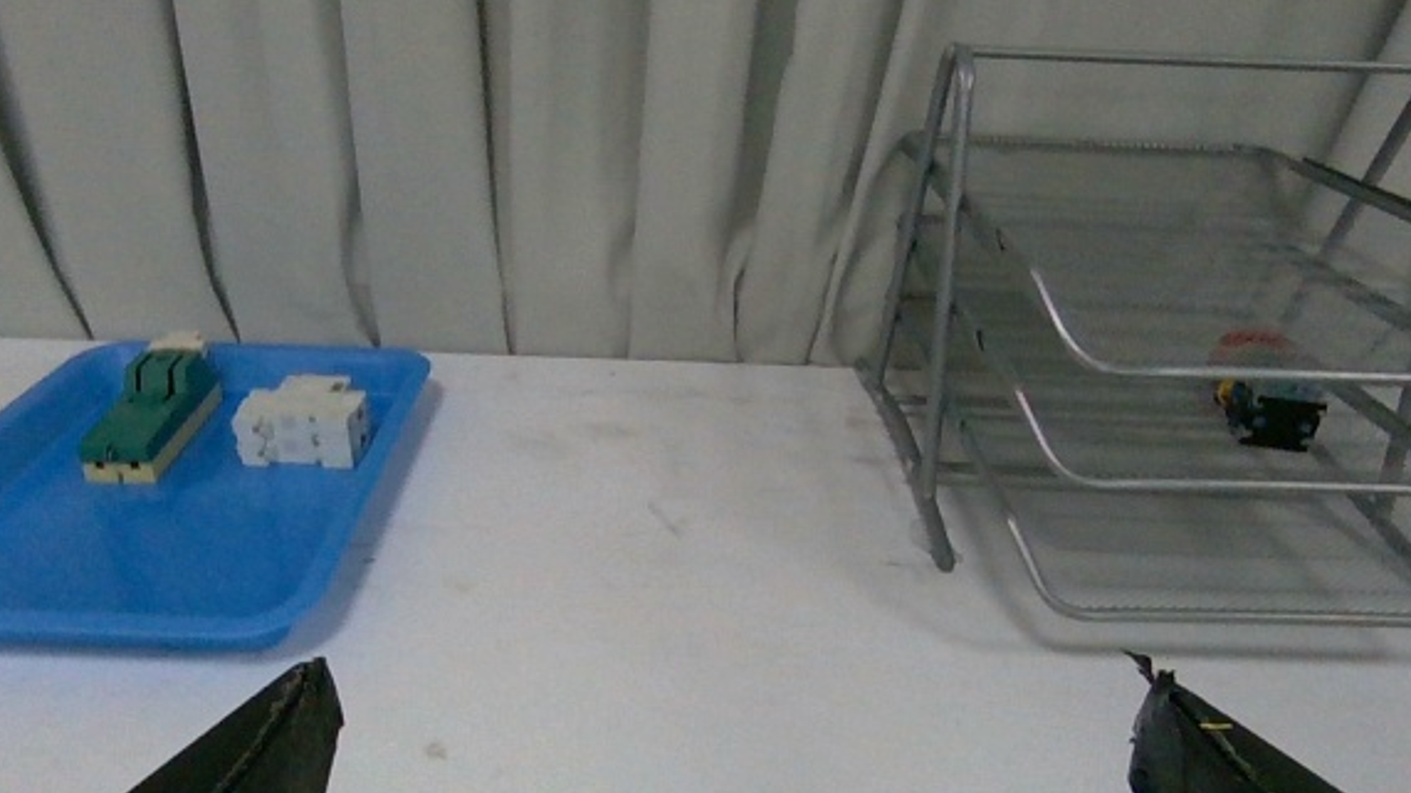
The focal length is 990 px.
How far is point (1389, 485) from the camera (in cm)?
51.9
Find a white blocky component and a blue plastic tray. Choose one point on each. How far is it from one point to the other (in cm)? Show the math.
White blocky component: pixel (305, 423), depth ≈ 62.8 cm
Blue plastic tray: pixel (18, 574), depth ≈ 53.8 cm
Offset in the image plane ≈ 15.5 cm
Depth offset = 62.8 − 53.8 = 9.0 cm
Distance = √(offset in the image plane² + depth offset²) = √(15.5² + 9.0²) = 17.9 cm
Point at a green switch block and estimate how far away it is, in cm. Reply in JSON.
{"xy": [151, 411], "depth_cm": 63.8}
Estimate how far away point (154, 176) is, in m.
0.712
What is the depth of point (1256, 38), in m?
0.636
